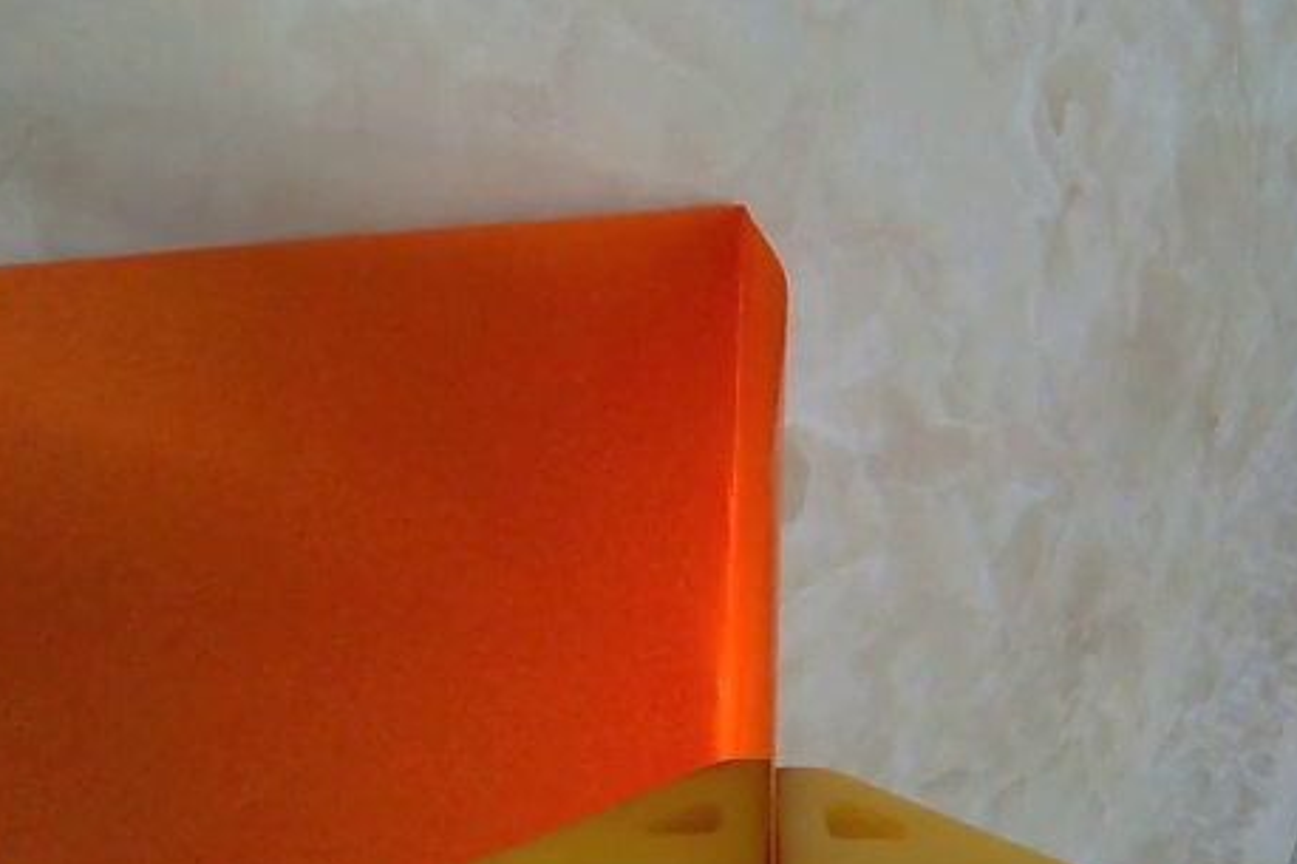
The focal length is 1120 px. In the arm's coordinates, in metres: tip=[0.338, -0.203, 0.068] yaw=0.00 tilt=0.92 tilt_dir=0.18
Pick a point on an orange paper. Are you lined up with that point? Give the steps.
Orange paper: pixel (341, 562)
Where the gripper would land if lowered vertically: (518, 689)
Gap right in the image ≈ -0.012 m
Gap up in the image ≈ 0.016 m
Image right, in the arm's axes = (cos(yaw), sin(yaw)) = (cos(0.00), sin(0.00)) = (1.000, 0.000)
Image up, in the arm's axes = (-sin(yaw), cos(yaw)) = (0.000, 1.000)
Move = gap right × image right + gap up × image up = -0.012 × (1.000, 0.000) + 0.016 × (0.000, 1.000) = (-0.012, 0.016) m
Target = tip + move = (0.338, -0.203) + (-0.012, 0.016) = (0.326, -0.187) m
Length of the move = √((-0.012)² + 0.016²) = 0.02000 m
Lined up (within 0.02 m)? 0.02000 ≥ 0.02, so no
